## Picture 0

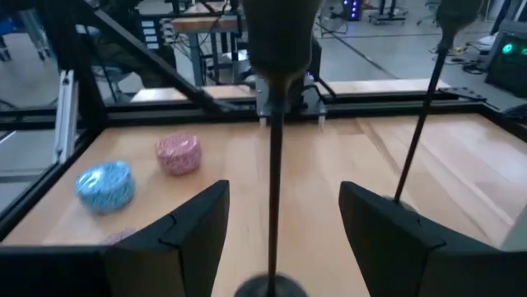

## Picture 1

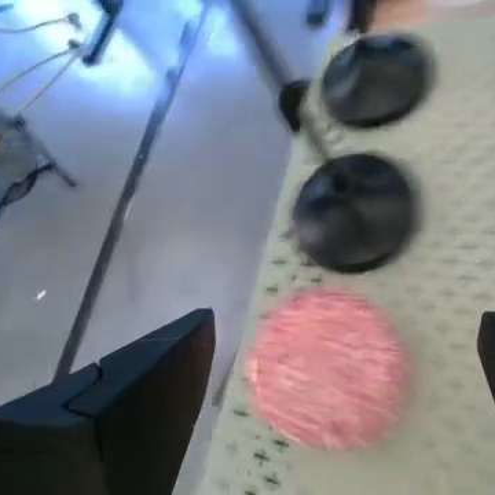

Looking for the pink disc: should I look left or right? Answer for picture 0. Left.
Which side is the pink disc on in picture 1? Right.
